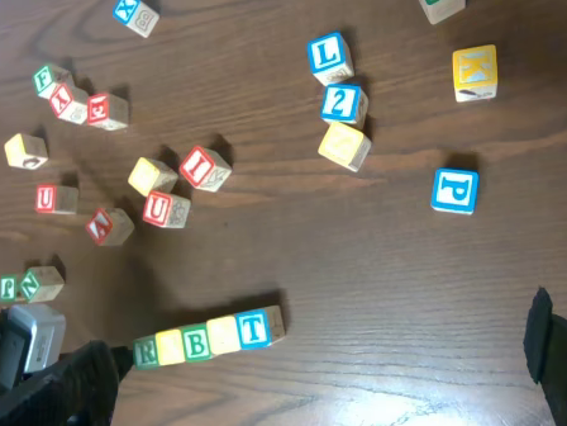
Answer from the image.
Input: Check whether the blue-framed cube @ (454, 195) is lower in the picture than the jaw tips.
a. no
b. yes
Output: a
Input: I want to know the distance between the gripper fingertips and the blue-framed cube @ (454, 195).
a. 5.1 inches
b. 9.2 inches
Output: b
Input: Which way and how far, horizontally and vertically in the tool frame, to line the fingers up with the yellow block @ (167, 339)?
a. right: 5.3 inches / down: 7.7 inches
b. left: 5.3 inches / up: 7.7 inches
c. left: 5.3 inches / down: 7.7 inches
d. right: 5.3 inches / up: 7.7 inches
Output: c
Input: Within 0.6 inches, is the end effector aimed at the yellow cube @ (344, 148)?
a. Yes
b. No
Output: b
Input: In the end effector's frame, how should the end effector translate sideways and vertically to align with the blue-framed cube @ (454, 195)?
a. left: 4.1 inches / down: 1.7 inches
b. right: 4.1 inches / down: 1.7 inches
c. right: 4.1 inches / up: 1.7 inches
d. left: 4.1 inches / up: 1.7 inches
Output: b
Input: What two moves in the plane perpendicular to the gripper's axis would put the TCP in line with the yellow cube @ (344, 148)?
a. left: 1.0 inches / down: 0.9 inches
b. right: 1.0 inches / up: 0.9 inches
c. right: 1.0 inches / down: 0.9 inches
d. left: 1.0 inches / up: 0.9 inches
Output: c
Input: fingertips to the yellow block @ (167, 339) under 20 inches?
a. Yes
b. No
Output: a
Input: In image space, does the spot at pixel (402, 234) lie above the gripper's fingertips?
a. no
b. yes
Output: b
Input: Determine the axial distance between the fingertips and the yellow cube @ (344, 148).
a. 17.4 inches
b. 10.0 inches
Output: b
